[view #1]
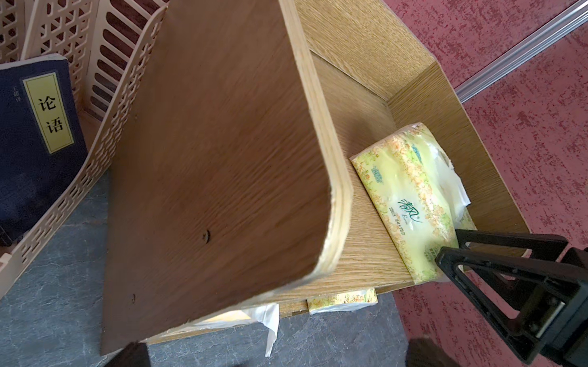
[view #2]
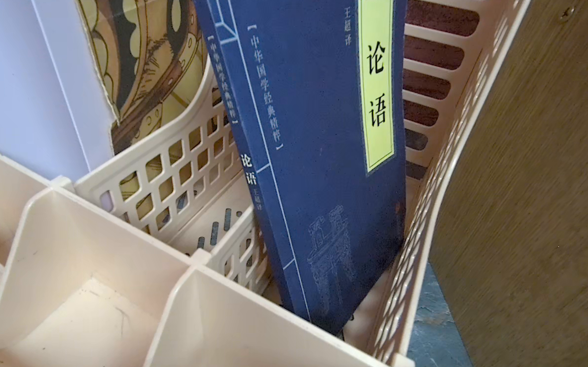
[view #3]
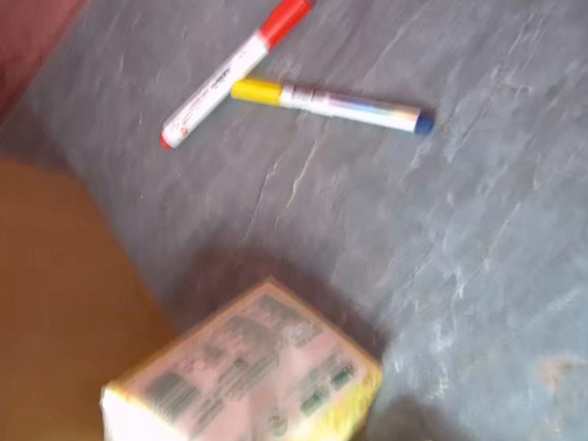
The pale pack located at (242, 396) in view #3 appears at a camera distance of 0.204 m.
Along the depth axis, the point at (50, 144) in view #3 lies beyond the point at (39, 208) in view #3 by 0.107 m.
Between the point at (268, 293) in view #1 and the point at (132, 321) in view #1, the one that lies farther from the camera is the point at (132, 321) in view #1.
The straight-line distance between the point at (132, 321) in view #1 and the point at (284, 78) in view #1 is 0.236 m.
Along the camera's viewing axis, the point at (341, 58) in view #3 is 0.306 m out.
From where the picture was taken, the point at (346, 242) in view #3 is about 0.288 m away.
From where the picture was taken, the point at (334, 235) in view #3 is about 0.293 m away.
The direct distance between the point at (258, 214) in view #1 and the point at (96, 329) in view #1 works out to 0.365 m.
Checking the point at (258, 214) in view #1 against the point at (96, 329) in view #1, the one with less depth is the point at (258, 214) in view #1.
